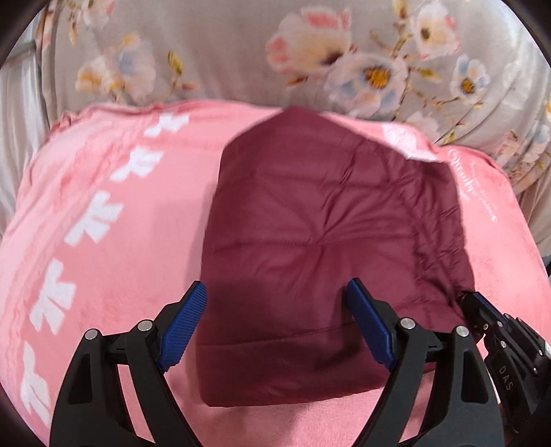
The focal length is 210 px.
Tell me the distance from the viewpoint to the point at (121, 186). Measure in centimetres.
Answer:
29.3 centimetres.
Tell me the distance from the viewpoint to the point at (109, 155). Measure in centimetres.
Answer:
32.6 centimetres.
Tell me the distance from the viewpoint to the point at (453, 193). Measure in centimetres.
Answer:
16.5 centimetres.
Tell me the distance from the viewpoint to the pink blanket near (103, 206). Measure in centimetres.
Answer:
25.9 centimetres.
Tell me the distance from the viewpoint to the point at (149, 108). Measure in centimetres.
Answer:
42.6 centimetres.
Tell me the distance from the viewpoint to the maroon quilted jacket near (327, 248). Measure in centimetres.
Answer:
13.9 centimetres.
